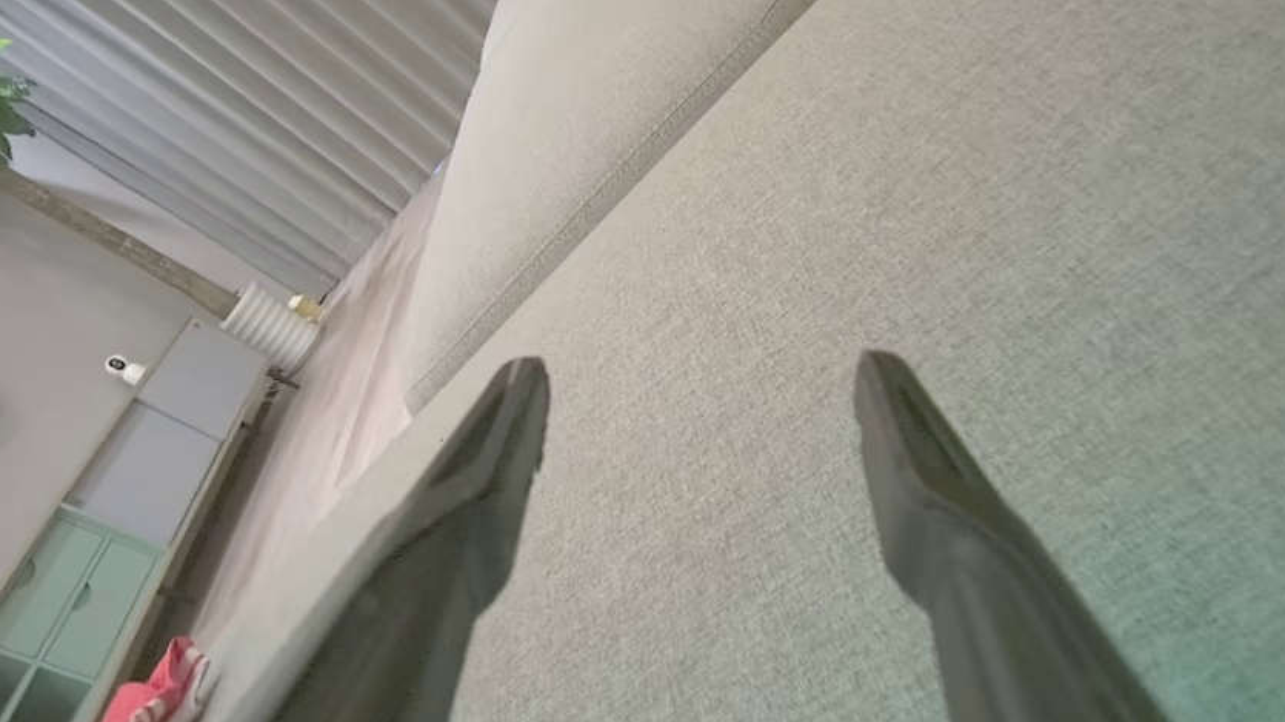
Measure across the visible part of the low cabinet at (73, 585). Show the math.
Actual span ≈ 36.3 cm
Endpoints: (25, 555), (142, 629)
Span in the image = sqrt((142 - 25)^2 + (629 - 555)^2) = 138 px
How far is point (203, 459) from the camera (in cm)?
259.9
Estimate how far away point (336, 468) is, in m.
2.035
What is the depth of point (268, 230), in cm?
384.7
